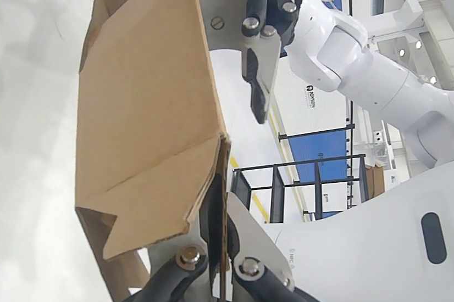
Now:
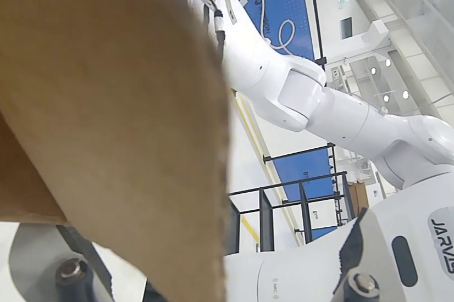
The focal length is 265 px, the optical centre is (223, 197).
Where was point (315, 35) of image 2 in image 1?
[346, 8]
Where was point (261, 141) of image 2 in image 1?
[278, 118]
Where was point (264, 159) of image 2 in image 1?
[279, 137]
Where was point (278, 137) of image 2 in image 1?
[297, 114]
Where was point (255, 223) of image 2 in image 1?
[266, 200]
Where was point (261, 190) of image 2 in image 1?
[275, 167]
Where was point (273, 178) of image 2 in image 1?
[287, 157]
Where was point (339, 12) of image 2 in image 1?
out of view
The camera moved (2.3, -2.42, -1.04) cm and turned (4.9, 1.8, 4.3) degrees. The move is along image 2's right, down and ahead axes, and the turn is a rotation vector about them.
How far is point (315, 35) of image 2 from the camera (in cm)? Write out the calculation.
Match in image 1: (346, 8)
Lens distortion: too large to triangulate
Depth by eye ≈ 273.5 cm
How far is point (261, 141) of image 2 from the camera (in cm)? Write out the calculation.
Match in image 1: (278, 118)
Lens distortion: small
Without the rotation = (278, 118) rotated by (-4.9, -1.8, -4.3) degrees = (263, 139)
Shift in x = 263 − 261 = 2 px, too small to triangulate
Depth by eye ≈ 390.9 cm
